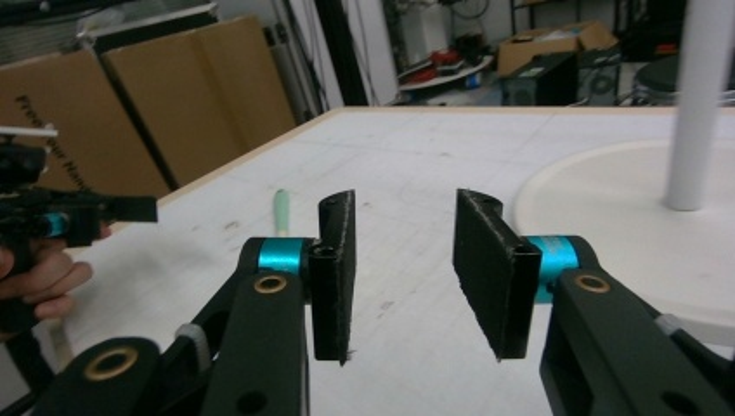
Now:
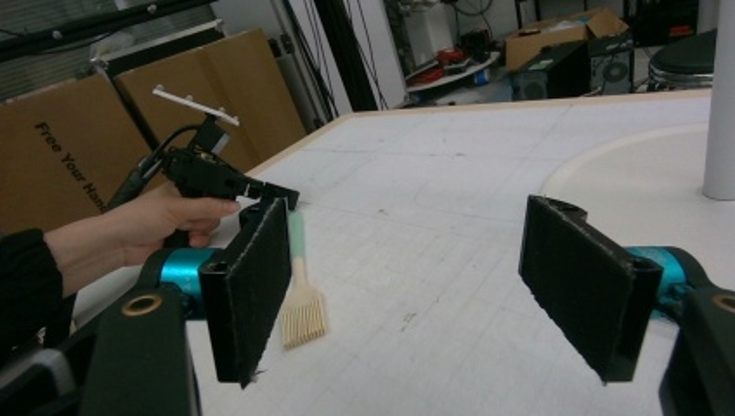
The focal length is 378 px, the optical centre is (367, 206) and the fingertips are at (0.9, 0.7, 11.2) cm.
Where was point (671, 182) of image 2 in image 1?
[638, 192]
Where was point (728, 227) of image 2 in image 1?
[682, 235]
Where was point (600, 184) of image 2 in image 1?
[573, 190]
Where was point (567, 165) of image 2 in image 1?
[545, 170]
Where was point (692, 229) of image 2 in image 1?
[650, 235]
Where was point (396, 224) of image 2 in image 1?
[379, 217]
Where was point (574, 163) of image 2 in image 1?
[552, 169]
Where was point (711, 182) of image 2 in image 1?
[673, 193]
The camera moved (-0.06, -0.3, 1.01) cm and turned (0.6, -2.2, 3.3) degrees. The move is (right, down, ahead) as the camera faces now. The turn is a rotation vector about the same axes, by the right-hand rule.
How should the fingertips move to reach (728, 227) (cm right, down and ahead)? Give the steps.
In image 1: (682, 235)
Lens distortion: small
Corrected for the turn = (682, 235) rotated by (-0.6, 2.2, -3.3) degrees = (709, 221)
Parallax in x = 709 - 728 = -19 px
Pixels from centre = 709 - 367 = 342 px
Depth = (focal length × move right - pixels from centre × move ahead) / parallax = (378 × (-0.06) - 342 × 1.01) / (-19) = (-22.68 - 345.42) / (-19) = -368.1 / (-19) = 19.4 cm
Right of the camera ≈ 18.7 cm
Down from the camera ≈ 1.1 cm
From the fingertips = (right, down, depth) - fingertips = (18.7, 1.1, 19.4) - (0.9, 0.7, 11.2) = (17.8, 0.4, 8.2) cm
Is that point where the fingertips would close? no
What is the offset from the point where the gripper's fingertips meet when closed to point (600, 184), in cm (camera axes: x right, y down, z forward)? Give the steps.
In image 1: (573, 190)
Lens distortion: small
Corrected for the turn = (573, 190) rotated by (-0.6, 2.2, -3.3) degrees = (591, 181)
Parallax in x = 591 - 600 = -9 px, too small to triangulate
Depth by eye ≈ 27.0 cm
Right of the camera ≈ 16.8 cm
Down from the camera ≈ -1.6 cm
From the fingertips = (right, down, depth) - fingertips = (16.8, -1.6, 27.0) - (0.9, 0.7, 11.2) = (15.9, -2.3, 15.8) cm
Is that point where the fingertips would close? no
